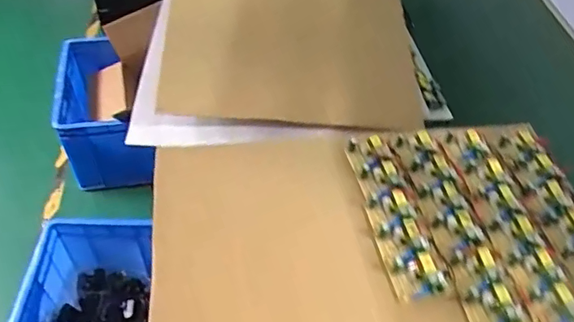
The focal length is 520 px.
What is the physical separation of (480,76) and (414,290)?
1.590 m

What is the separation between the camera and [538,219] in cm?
48.6

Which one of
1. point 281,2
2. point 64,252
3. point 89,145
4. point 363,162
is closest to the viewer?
point 363,162

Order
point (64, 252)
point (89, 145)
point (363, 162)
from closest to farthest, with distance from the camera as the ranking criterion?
1. point (363, 162)
2. point (64, 252)
3. point (89, 145)

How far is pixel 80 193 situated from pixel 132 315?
0.530 m

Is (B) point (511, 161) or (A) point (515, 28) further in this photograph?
(A) point (515, 28)

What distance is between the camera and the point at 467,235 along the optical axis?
45.6cm

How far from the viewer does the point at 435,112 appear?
78.9 centimetres

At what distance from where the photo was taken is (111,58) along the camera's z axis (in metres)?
1.607

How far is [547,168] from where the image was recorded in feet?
1.702

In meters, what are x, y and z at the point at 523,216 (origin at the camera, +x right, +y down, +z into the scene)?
(0.216, 0.051, 0.470)

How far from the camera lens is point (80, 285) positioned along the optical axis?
1245 millimetres

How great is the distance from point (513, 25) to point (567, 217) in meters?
1.574

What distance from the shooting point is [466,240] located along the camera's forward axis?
1.489ft

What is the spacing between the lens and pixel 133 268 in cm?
127.5

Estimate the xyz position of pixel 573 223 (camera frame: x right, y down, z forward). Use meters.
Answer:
(0.264, 0.057, 0.475)

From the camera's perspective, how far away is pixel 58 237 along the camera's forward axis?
121.2 centimetres

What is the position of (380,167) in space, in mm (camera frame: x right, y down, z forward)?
(91, 7, 506)

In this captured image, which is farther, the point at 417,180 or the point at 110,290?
the point at 110,290

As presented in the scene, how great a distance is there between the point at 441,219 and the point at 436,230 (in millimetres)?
13

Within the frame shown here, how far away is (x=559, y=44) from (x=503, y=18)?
0.219 m

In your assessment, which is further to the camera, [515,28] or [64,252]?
[515,28]

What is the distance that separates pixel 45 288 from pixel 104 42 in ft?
2.529
